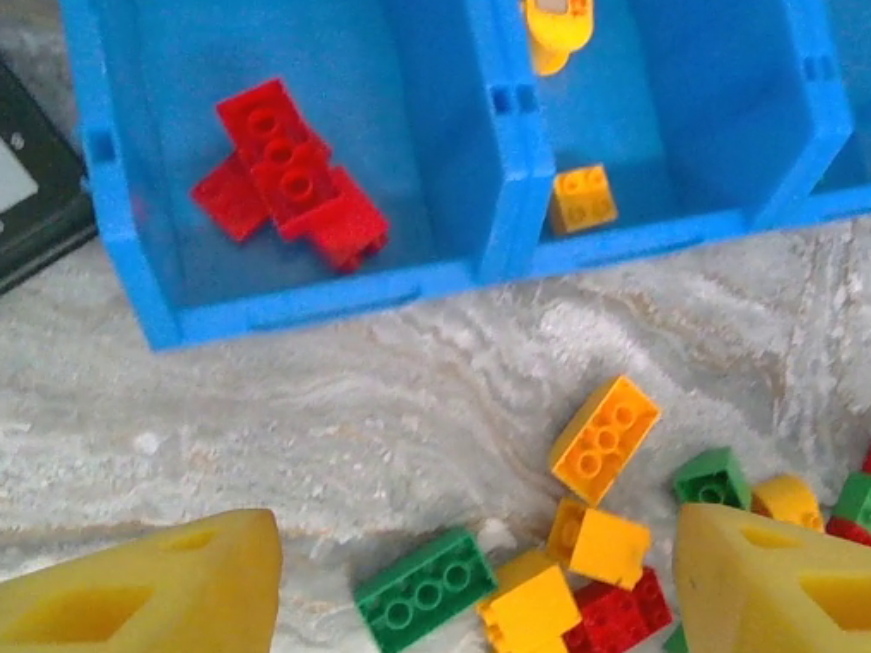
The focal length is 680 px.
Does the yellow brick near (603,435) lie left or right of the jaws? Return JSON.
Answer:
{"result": "right"}
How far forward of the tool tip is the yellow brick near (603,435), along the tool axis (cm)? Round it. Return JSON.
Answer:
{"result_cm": 23}
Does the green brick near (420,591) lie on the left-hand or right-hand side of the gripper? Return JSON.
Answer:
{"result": "left"}
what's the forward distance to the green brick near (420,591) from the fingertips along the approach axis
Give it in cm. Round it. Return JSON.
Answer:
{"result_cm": 16}
